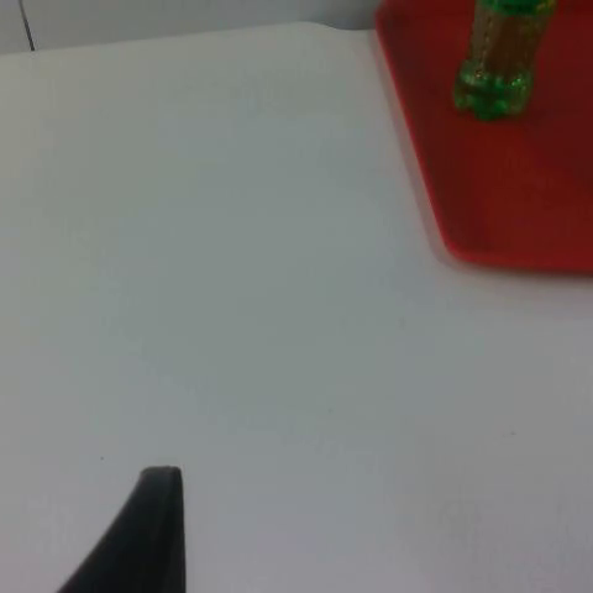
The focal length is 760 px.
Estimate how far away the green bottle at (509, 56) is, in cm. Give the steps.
Physical span ≈ 4.9 cm
Edge pixels: (470, 46), (533, 63)
Span in the image = sqrt((533 - 470)^2 + (63 - 46)^2) = 65 px
Distance from the camera = focal length * physical span / span in the image = 760 * 4.9 / 65 = 57.3 cm
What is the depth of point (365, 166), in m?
0.599
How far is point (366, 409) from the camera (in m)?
0.455
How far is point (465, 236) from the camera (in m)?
0.539
